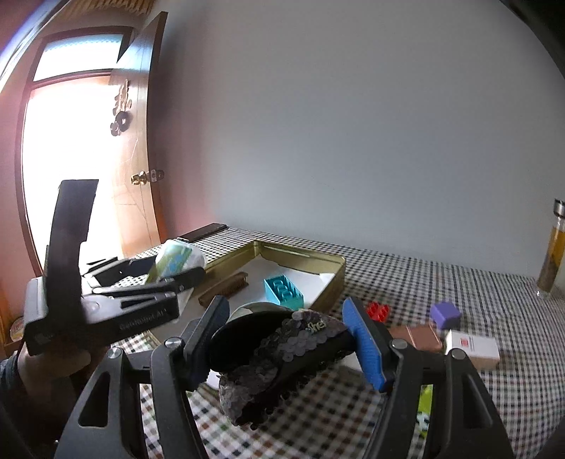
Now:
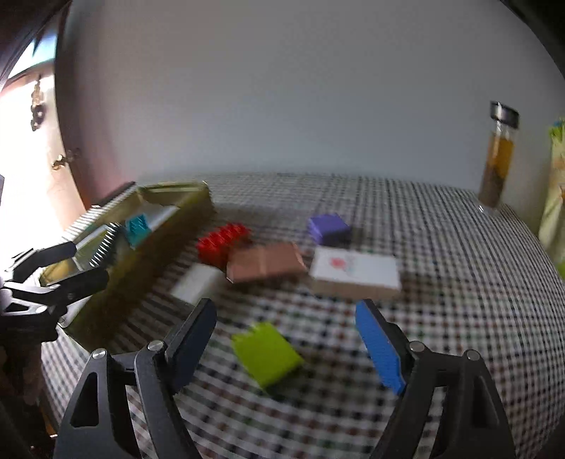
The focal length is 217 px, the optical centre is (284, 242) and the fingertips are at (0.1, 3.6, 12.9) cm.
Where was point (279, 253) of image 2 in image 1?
[421, 334]
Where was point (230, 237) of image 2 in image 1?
[384, 316]
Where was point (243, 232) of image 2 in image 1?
[387, 312]
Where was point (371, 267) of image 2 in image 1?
[484, 345]
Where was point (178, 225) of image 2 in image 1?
[328, 296]
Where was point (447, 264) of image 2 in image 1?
[518, 342]
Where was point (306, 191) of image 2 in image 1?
[416, 277]
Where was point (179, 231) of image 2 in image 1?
[327, 301]
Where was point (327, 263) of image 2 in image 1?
[459, 343]
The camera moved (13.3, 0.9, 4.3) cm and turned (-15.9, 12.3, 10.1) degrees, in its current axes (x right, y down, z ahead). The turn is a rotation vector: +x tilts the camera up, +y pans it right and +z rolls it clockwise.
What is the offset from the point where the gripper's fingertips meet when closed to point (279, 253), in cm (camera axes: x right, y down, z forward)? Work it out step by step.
Match in image 1: (421, 334)
Lens distortion: too large to triangulate
Depth by eye ≈ 21.3 cm
Right of the camera = (x - centre x) * depth / focal length = (279 - 284) * 21.3 / 217 = -0.5 cm
Down from the camera = (y - centre y) * depth / focal length = (253 - 242) * 21.3 / 217 = 1.1 cm
Offset = (right, down, depth) - fingertips = (-0.5, 1.1, 21.3) - (0.1, 3.6, 12.9) = (-0.6, -2.5, 8.4) cm
Is that point where the fingertips would close? no
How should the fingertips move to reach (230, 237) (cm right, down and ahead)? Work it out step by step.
Match in image 1: (384, 316)
Lens distortion: too large to triangulate
Depth by eye ≈ 22.6 cm
Right of the camera = (x - centre x) * depth / focal length = (230 - 284) * 22.6 / 217 = -5.6 cm
Down from the camera = (y - centre y) * depth / focal length = (237 - 242) * 22.6 / 217 = -0.5 cm
Offset = (right, down, depth) - fingertips = (-5.6, -0.5, 22.6) - (0.1, 3.6, 12.9) = (-5.7, -4.1, 9.7) cm
Is that point where the fingertips would close? no
